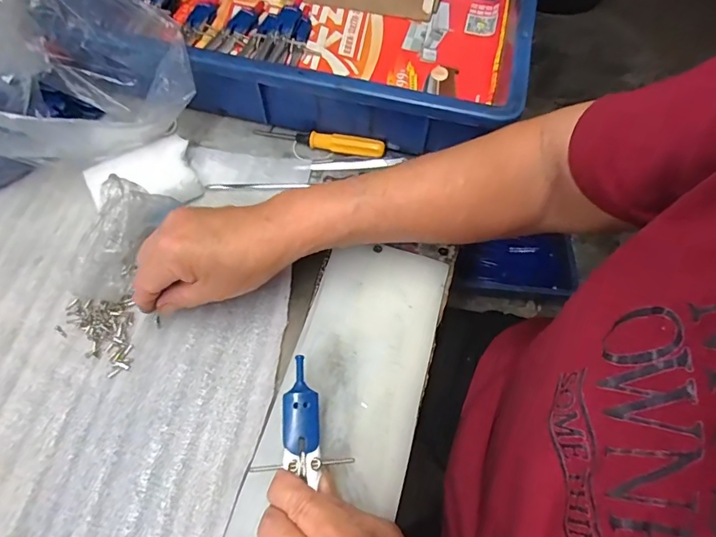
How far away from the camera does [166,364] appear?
1.048 ft

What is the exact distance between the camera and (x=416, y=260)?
359 millimetres

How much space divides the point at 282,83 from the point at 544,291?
874mm

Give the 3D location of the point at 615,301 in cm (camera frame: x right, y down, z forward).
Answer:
(12.5, 1.6, 22.4)

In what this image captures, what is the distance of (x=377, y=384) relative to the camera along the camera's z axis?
31.3cm

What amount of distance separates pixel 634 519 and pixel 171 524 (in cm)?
24.4

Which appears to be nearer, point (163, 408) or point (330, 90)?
point (163, 408)

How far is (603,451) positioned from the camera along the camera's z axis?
0.664ft

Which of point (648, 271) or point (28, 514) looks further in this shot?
point (28, 514)

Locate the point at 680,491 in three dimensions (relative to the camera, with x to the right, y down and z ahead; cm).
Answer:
(11.9, 8.2, 16.9)

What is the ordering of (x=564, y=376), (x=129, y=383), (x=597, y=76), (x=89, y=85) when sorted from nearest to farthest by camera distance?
1. (x=564, y=376)
2. (x=129, y=383)
3. (x=89, y=85)
4. (x=597, y=76)

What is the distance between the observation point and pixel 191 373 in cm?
31.6

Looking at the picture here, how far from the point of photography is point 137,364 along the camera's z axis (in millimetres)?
319

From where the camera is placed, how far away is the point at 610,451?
200 millimetres

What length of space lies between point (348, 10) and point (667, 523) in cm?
53.6

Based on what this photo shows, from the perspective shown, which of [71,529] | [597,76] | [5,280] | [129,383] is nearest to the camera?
[71,529]

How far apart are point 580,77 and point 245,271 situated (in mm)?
1642

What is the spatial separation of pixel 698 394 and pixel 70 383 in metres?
0.353

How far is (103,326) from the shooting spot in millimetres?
331

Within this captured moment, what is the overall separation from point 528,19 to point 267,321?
33.7 cm

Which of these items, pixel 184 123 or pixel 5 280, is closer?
pixel 5 280

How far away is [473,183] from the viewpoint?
0.957 feet

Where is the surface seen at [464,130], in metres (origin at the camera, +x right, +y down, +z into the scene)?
(0.083, -0.108, 0.360)
